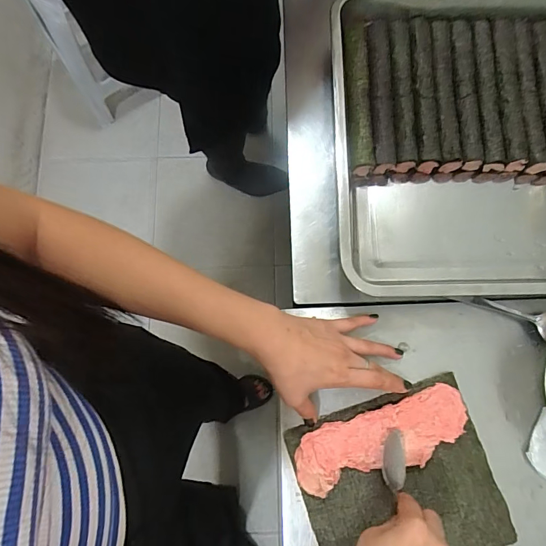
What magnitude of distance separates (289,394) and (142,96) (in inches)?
47.62

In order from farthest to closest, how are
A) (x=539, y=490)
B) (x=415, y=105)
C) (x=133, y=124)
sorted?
(x=133, y=124)
(x=415, y=105)
(x=539, y=490)

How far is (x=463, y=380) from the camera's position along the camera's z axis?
408mm

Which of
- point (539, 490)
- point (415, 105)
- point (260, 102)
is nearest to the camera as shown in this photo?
point (539, 490)

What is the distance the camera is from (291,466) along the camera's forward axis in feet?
1.306

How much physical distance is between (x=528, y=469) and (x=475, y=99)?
0.424 meters

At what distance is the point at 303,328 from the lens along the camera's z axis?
36.4 centimetres

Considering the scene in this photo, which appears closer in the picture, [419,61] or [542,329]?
[542,329]

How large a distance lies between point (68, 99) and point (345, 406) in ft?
4.698

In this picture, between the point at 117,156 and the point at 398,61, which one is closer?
the point at 398,61

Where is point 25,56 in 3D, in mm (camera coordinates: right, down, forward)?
(-805, -708, 1417)

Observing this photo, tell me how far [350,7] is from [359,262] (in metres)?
0.313

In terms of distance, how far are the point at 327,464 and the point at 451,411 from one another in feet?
0.460

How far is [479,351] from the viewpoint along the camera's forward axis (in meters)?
0.415

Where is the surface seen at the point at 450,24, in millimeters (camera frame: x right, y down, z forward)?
(224, -307, 487)

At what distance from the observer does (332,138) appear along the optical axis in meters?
0.492

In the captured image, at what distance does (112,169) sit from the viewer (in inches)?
56.02

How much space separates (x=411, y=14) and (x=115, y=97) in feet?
3.623

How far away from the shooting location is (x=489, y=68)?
1.535 ft

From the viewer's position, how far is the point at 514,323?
0.416 meters

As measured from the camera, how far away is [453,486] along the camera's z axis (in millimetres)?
378

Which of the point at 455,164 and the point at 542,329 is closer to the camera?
the point at 542,329

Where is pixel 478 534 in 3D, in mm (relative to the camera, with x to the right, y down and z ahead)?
(210, 266, 366)
